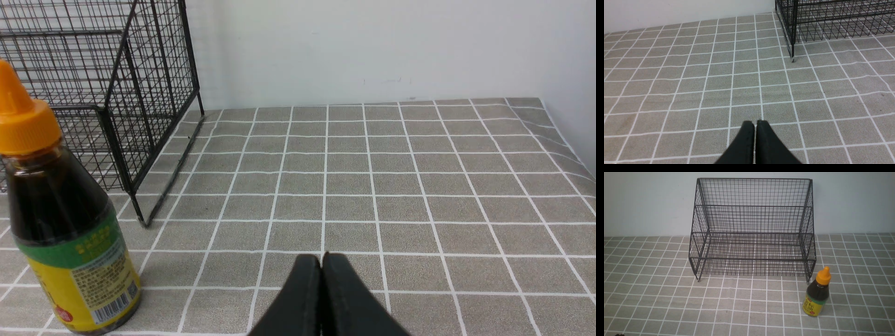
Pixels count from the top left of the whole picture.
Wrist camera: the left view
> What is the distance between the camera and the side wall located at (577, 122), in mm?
612
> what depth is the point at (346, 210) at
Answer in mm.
403
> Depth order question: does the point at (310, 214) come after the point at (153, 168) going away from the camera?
No
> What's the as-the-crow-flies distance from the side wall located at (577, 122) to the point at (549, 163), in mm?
212
